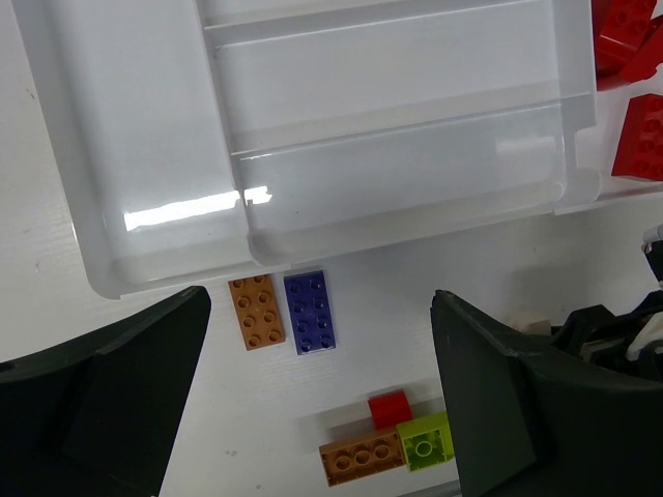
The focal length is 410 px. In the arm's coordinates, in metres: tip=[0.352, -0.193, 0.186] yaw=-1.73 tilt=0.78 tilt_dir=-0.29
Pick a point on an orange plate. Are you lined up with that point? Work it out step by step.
Orange plate: pixel (257, 312)
Spot straight below the gripper: (295, 249)
Offset right in the image ≈ -0.030 m
Offset up in the image ≈ -0.048 m
Image right, in the arm's axes = (cos(yaw), sin(yaw)) = (cos(-1.73), sin(-1.73)) = (-0.159, -0.987)
Image up, in the arm's axes = (-sin(yaw), cos(yaw)) = (0.987, -0.159)
Move = offset right · image right + offset up · image up = -0.030 · (-0.159, -0.987) + (-0.048) · (0.987, -0.159) = (-0.043, 0.037) m
Target = tip + move = (0.352, -0.193) + (-0.043, 0.037) = (0.309, -0.156) m
Distance to move = √((-0.043)² + 0.037²) = 0.057 m
Lined up (within 0.02 m)? 0.057 ≥ 0.02, so no
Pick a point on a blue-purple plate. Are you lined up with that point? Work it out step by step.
Blue-purple plate: pixel (310, 312)
Spot straight below the gripper: (295, 249)
Offset right in the image ≈ 0.011 m
Offset up in the image ≈ -0.049 m
Image right, in the arm's axes = (cos(yaw), sin(yaw)) = (cos(-1.73), sin(-1.73)) = (-0.159, -0.987)
Image up, in the arm's axes = (-sin(yaw), cos(yaw)) = (0.987, -0.159)
Move = offset right · image right + offset up · image up = 0.011 · (-0.159, -0.987) + (-0.049) · (0.987, -0.159) = (-0.050, -0.003) m
Target = tip + move = (0.352, -0.193) + (-0.050, -0.003) = (0.302, -0.196) m
Distance to move = √((-0.050)² + (-0.003)²) = 0.050 m
Lined up (within 0.02 m)? 0.050 ≥ 0.02, so no
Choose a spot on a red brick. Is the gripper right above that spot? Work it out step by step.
Red brick: pixel (391, 408)
Spot straight below the gripper: (295, 249)
Offset right in the image ≈ 0.077 m
Offset up in the image ≈ -0.130 m
Image right, in the arm's axes = (cos(yaw), sin(yaw)) = (cos(-1.73), sin(-1.73)) = (-0.159, -0.987)
Image up, in the arm's axes = (-sin(yaw), cos(yaw)) = (0.987, -0.159)
Move = offset right · image right + offset up · image up = 0.077 · (-0.159, -0.987) + (-0.130) · (0.987, -0.159) = (-0.141, -0.055) m
Target = tip + move = (0.352, -0.193) + (-0.141, -0.055) = (0.211, -0.248) m
Distance to move = √((-0.141)² + (-0.055)²) = 0.151 m
Lined up (within 0.02 m)? 0.151 ≥ 0.02, so no
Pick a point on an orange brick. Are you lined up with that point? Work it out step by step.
Orange brick: pixel (361, 458)
Spot straight below the gripper: (295, 249)
Offset right in the image ≈ 0.051 m
Offset up in the image ≈ -0.168 m
Image right, in the arm's axes = (cos(yaw), sin(yaw)) = (cos(-1.73), sin(-1.73)) = (-0.159, -0.987)
Image up, in the arm's axes = (-sin(yaw), cos(yaw)) = (0.987, -0.159)
Move = offset right · image right + offset up · image up = 0.051 · (-0.159, -0.987) + (-0.168) · (0.987, -0.159) = (-0.174, -0.024) m
Target = tip + move = (0.352, -0.193) + (-0.174, -0.024) = (0.178, -0.217) m
Distance to move = √((-0.174)² + (-0.024)²) = 0.176 m
Lined up (within 0.02 m)? 0.176 ≥ 0.02, so no
